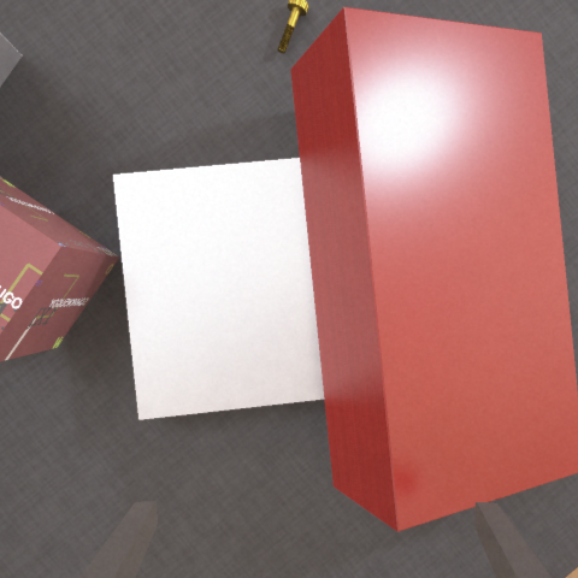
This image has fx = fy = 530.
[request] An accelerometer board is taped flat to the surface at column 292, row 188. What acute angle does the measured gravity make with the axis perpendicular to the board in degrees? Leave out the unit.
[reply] 0
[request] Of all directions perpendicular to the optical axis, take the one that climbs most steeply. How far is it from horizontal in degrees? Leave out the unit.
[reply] 0
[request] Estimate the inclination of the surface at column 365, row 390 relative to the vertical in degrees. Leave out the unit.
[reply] 21
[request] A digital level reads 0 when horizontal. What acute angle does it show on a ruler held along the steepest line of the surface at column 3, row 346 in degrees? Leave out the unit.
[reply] 90
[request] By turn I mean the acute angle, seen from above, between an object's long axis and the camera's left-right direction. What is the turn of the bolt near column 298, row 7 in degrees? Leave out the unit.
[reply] 70
